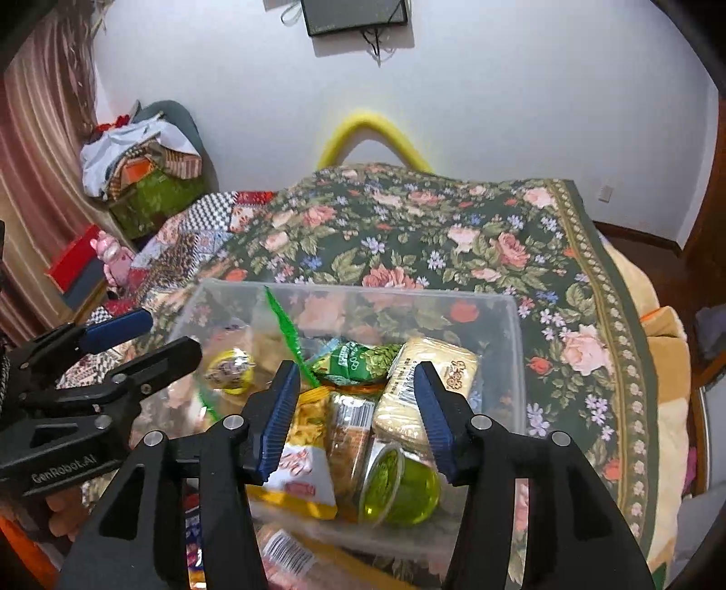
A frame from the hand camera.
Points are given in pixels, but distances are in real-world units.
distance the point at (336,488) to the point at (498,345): 14.4 centimeters
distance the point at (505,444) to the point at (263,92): 143.3 centimeters
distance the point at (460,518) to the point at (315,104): 136.3 centimeters
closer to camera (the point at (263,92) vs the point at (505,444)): The point at (505,444)
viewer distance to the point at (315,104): 101.0 centimeters
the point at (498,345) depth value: 17.3 centimeters
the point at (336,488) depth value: 15.1 centimeters
